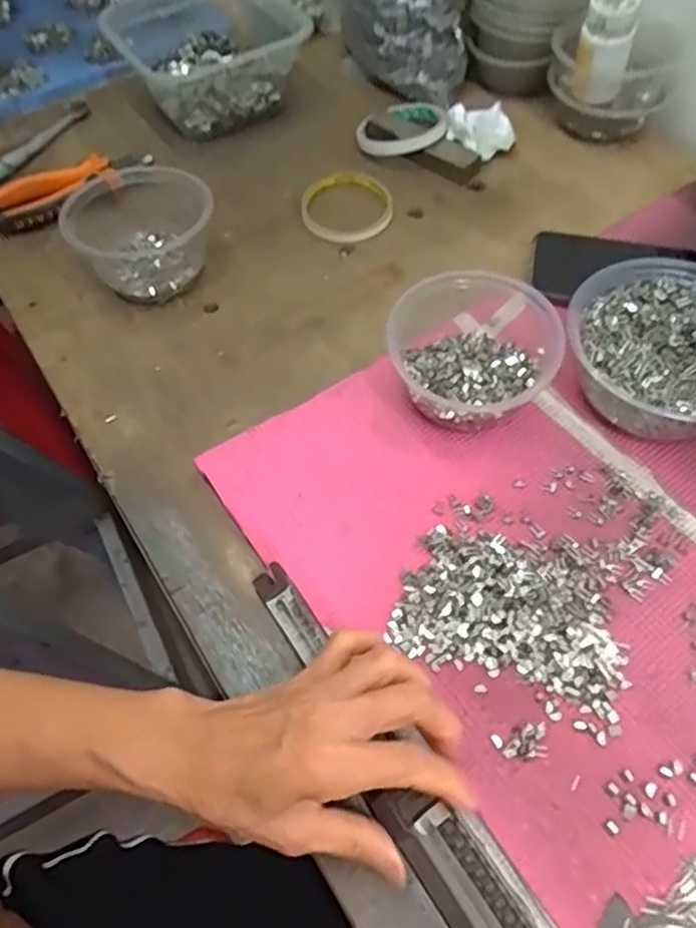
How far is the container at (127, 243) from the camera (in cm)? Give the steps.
Endpoints: (58, 218), (211, 218)
True size: about 12.8 cm
Size in the image = 211 - 58 = 153 px
Focal length: about 680 px
Distance from the camera = focal length * true size / size in the image = 680 * 12.8 / 153 = 56.9 cm
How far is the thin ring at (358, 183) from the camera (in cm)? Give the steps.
Endpoints: (300, 208), (393, 208)
True size: about 8.5 cm
Size in the image = 393 - 300 = 93 px
Distance from the camera = focal length * true size / size in the image = 680 * 8.5 / 93 = 62.2 cm
